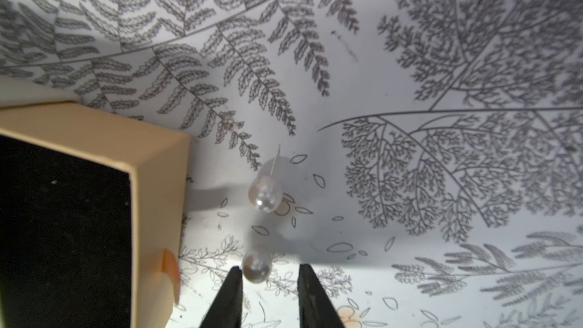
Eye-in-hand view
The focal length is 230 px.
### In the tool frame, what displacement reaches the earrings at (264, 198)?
Left: 0.1 inches; up: 1.3 inches; forward: 0.3 inches

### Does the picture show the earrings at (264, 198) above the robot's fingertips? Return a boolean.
True

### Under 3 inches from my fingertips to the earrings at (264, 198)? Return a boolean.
True

